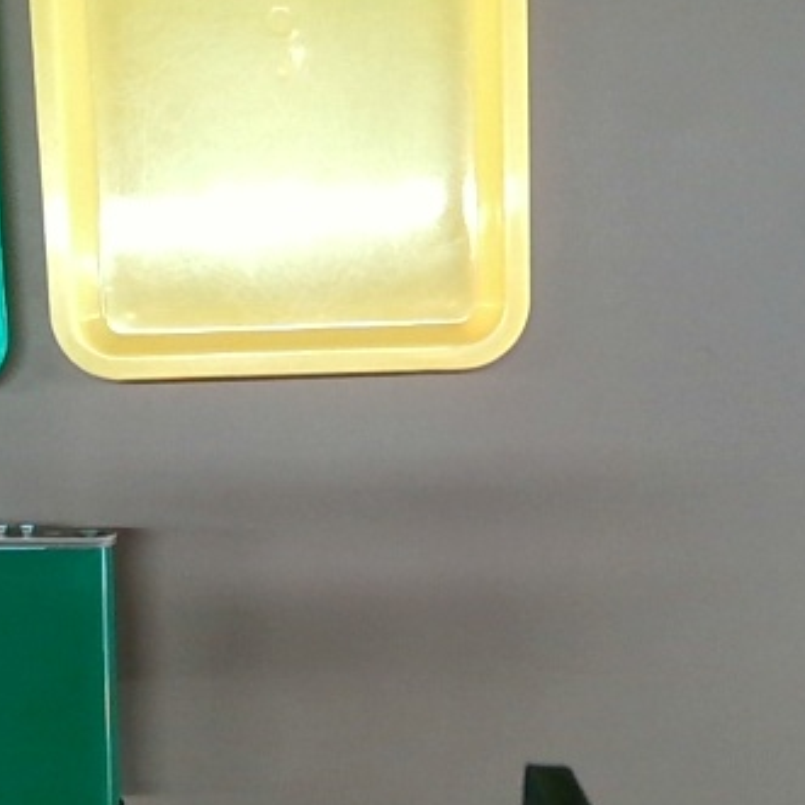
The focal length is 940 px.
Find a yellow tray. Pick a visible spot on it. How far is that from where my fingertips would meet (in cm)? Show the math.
Where the fingertips would meet: pixel (255, 786), depth ≈ 16.4 cm
Yellow tray: pixel (280, 40), depth ≈ 52.4 cm
Forward = object depth - fingertip depth = 52.4 - 16.4 = 36.0 cm
Right of the fingertips ≈ -1.0 cm
Down from the fingertips ≈ -28.5 cm
Distance = √(forward² + right² + down²) = √(36.0² + (-1.0)² + (-28.5)²) = 45.9 cm
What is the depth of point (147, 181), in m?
0.533
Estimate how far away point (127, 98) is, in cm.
52.7
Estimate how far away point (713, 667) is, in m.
0.568
